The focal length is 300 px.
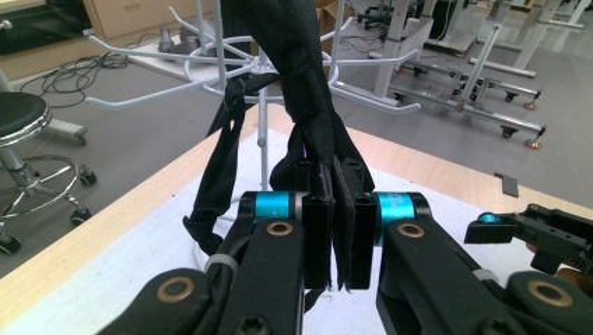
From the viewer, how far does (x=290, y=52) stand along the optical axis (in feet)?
0.331

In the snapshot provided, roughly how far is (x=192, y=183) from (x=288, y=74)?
1.090ft

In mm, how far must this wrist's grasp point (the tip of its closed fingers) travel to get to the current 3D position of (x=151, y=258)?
269

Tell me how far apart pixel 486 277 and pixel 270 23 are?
3.54 inches

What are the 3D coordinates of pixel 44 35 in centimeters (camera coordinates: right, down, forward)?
(-169.0, -88.5, 201.6)

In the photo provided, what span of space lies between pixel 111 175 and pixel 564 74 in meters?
3.502

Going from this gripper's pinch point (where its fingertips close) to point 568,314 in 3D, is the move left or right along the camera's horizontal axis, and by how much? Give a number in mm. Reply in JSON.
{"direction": "right", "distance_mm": 34}

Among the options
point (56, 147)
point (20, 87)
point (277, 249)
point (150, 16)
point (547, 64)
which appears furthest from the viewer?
point (547, 64)

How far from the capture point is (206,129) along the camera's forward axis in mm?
1639

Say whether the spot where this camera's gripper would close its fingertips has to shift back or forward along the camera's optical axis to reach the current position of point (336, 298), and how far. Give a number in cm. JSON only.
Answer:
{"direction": "forward", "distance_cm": 17.9}

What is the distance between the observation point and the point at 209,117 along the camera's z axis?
172.2cm

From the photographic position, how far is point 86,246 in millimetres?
343

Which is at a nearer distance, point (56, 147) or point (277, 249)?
point (277, 249)

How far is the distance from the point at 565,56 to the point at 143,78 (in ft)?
12.747

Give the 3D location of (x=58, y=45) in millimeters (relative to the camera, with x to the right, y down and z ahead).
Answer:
(-1658, -852, 2092)

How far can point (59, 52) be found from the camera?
2108 mm

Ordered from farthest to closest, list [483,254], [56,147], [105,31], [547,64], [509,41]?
1. [509,41]
2. [547,64]
3. [105,31]
4. [56,147]
5. [483,254]

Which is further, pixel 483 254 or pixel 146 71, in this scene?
pixel 146 71

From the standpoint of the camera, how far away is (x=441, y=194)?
41.7 cm

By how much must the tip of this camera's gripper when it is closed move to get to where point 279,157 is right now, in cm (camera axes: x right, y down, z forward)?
(-3.6, -2.3, 34.2)

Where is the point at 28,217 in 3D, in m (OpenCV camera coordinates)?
(-0.991, 0.183, 1.114)

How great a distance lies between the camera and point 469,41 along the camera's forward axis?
3.048 meters

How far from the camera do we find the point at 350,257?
0.270 feet

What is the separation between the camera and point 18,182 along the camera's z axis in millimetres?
1039

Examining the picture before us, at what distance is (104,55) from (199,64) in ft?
2.567

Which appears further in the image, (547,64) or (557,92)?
(547,64)

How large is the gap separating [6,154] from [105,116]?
75.0 centimetres
